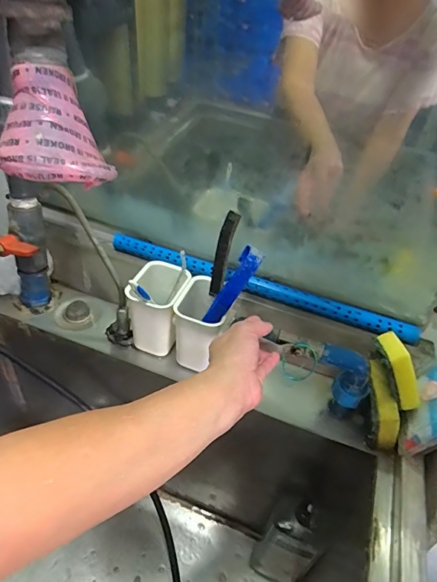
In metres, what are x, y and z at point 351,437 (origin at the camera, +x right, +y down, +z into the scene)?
(0.181, 0.199, 0.564)

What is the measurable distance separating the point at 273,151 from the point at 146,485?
1.338ft

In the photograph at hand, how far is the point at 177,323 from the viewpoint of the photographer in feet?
1.853

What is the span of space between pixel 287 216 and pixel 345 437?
0.315 meters

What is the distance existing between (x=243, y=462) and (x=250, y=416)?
10.1 cm

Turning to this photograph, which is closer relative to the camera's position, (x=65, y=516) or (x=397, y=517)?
(x=65, y=516)

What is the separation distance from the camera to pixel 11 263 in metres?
0.681

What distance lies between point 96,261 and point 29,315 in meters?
0.147

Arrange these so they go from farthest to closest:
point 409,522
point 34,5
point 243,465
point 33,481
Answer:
point 243,465 → point 409,522 → point 33,481 → point 34,5

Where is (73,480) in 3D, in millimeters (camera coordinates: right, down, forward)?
(-95, 125, 273)

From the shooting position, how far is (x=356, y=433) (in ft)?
1.858

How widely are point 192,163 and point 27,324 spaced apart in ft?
1.183

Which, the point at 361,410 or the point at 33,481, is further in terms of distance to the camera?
the point at 361,410

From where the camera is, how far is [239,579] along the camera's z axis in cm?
76.0

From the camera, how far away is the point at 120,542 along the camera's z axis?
795 millimetres

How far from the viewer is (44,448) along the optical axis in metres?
0.278

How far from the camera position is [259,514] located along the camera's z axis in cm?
83.3

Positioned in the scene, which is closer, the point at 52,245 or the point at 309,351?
the point at 309,351

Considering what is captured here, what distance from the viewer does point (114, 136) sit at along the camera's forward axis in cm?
71.3

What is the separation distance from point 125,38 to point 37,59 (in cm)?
241.0

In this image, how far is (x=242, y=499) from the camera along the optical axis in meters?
0.845

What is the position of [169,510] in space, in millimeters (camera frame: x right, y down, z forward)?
(-100, 446, 844)

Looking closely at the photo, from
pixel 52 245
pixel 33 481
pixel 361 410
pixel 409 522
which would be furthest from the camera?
pixel 52 245
